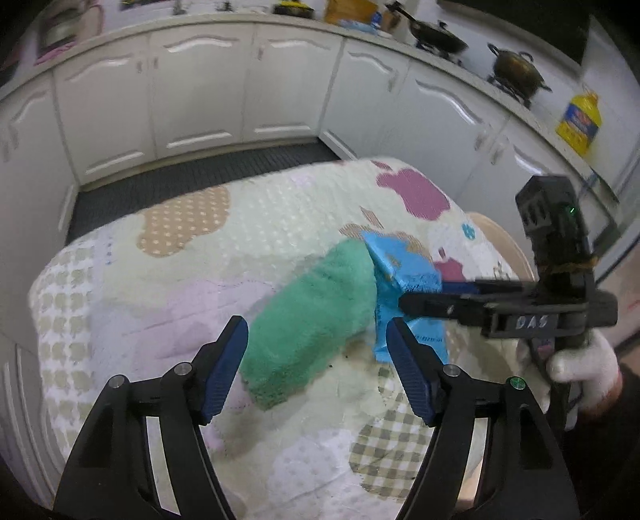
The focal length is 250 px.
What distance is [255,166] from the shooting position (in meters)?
1.147

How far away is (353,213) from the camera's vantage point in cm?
28.4

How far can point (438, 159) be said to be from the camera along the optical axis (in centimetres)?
77.3

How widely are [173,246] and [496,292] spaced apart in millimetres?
297

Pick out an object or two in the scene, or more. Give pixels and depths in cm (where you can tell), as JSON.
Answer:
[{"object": "yellow oil bottle", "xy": [578, 120]}, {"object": "towel", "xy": [308, 320], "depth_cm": 15.2}, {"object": "dark mat", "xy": [192, 176], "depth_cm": 101.2}, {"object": "packet", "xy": [404, 276], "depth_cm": 18.9}]

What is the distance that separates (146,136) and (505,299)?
1.301 metres

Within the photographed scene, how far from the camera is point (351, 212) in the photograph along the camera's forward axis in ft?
0.932

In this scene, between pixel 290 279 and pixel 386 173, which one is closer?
pixel 290 279

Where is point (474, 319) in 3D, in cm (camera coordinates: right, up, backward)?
(9.0, -3.3, -11.8)

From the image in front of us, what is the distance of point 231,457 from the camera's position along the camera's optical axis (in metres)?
0.120

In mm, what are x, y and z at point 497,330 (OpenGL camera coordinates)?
(97, -37, -104)

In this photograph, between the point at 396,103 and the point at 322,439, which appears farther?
the point at 396,103

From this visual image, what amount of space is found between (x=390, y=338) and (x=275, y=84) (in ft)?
4.158

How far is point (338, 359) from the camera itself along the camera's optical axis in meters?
0.179

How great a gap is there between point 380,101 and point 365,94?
0.103 meters

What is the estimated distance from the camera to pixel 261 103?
102.7 cm

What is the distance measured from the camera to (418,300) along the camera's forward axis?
16.2cm

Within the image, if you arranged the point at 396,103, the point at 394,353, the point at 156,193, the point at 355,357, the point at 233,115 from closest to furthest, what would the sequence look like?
the point at 394,353 < the point at 355,357 < the point at 396,103 < the point at 156,193 < the point at 233,115
